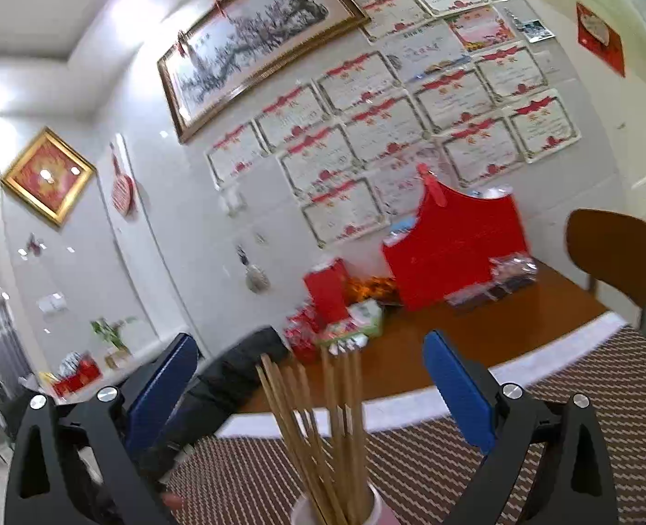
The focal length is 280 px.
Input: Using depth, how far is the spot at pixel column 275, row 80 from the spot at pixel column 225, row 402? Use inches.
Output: That's roughly 43.5 inches.
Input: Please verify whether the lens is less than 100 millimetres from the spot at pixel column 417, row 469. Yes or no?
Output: No.
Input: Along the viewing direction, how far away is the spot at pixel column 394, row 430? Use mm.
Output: Around 370 millimetres.
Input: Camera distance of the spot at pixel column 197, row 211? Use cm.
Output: Roughly 116.6 centimetres from the viewpoint.
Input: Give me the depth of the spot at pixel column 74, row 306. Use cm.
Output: The depth is 100.8 centimetres.
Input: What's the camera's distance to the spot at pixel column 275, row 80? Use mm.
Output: It's about 915 millimetres away.
